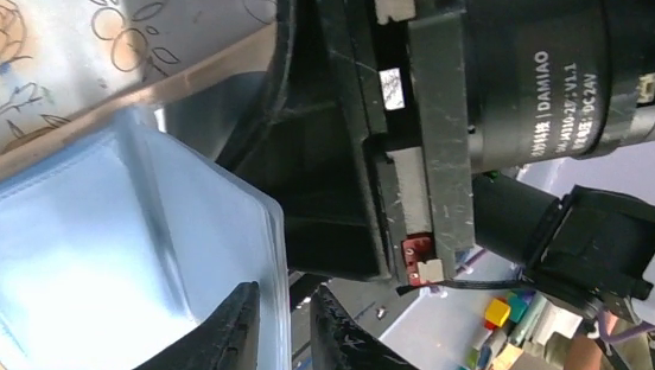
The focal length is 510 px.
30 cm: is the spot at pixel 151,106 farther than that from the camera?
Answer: Nope.
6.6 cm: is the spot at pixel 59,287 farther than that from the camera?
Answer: Yep.
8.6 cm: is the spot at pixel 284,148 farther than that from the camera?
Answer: Yep.
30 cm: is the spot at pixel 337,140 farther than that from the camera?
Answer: Nope.
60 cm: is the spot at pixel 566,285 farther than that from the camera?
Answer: Nope.
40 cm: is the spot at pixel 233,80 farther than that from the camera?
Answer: Nope.
